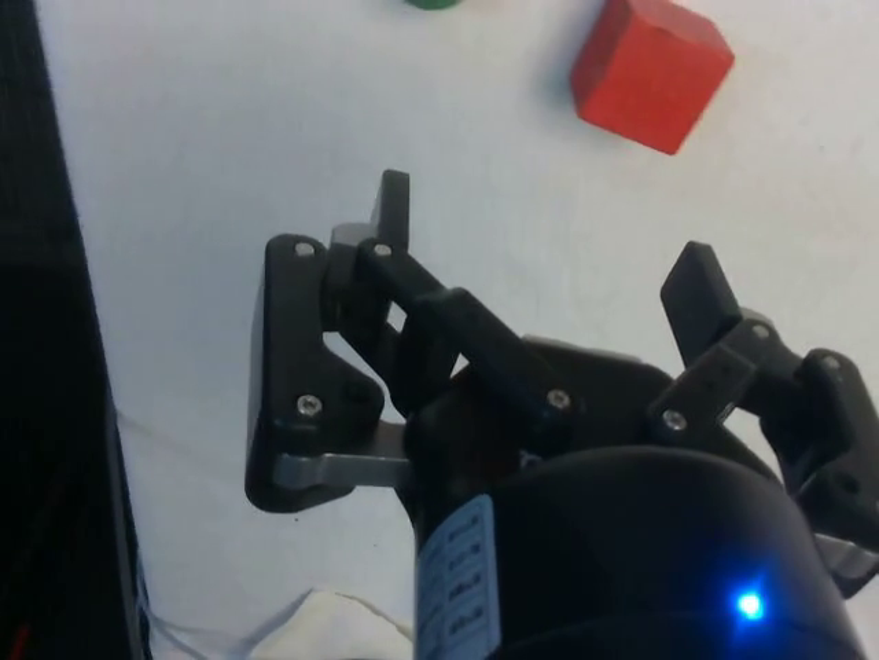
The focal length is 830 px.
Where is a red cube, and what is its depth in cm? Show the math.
Position in the image: (654, 61)
Edges: (588, 40), (709, 100)
Apparent size = sqrt((709 - 588)^2 + (100 - 40)^2) = 135 px
Actual size: about 6.2 cm
Distance from the camera = focal length * actual size / apparent size = 830 * 6.2 / 135 = 38.1 cm
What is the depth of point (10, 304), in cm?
139.1
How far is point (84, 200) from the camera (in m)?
0.464
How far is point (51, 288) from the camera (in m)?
1.422
